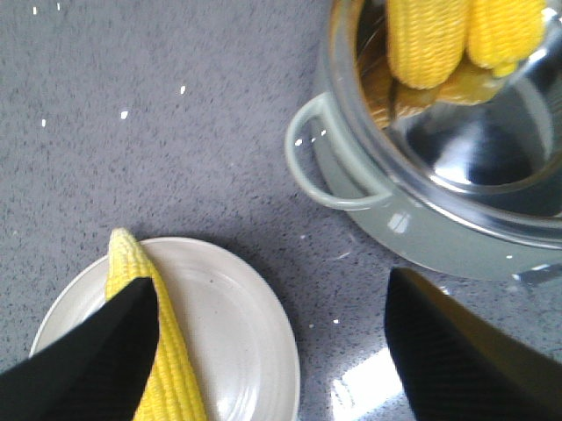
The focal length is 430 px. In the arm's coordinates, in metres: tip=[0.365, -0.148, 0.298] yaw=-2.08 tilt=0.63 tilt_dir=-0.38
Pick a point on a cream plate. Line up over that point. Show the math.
Cream plate: at (233, 320)
Where the gripper would land: (290, 303)
Offset right in the image ≈ -0.043 m
Offset up in the image ≈ -0.013 m
Image right, in the arm's axes = (cos(yaw), sin(yaw)) = (cos(-2.08), sin(-2.08)) = (-0.487, -0.873)
Image up, in the arm's axes = (-sin(yaw), cos(yaw)) = (0.873, -0.487)
Move = offset right × image right + offset up × image up = -0.043 × (-0.487, -0.873) + (-0.013) × (0.873, -0.487) = (0.010, 0.044) m
Target = tip + move = (0.365, -0.148) + (0.010, 0.044) = (0.375, -0.104) m
Length of the move = √(0.010² + 0.044²) = 0.045 m
Lined up already (within 0.02 m)? 0.045 ≥ 0.02, so no
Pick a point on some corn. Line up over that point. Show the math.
Corn: at (506, 28)
Where the gripper would land: (290, 303)
Offset right in the image ≈ 0.140 m
Offset up in the image ≈ 0.172 m
Image right, in the arm's axes = (cos(yaw), sin(yaw)) = (cos(-2.08), sin(-2.08)) = (-0.487, -0.873)
Image up, in the arm's axes = (-sin(yaw), cos(yaw)) = (0.873, -0.487)
Move = offset right × image right + offset up × image up = 0.140 × (-0.487, -0.873) + 0.172 × (0.873, -0.487) = (0.082, -0.206) m
Target = tip + move = (0.365, -0.148) + (0.082, -0.206) = (0.447, -0.354) m
Length of the move = √(0.082² + (-0.206)²) = 0.222 m
Lined up already (within 0.02 m)? 0.222 ≥ 0.02, so no
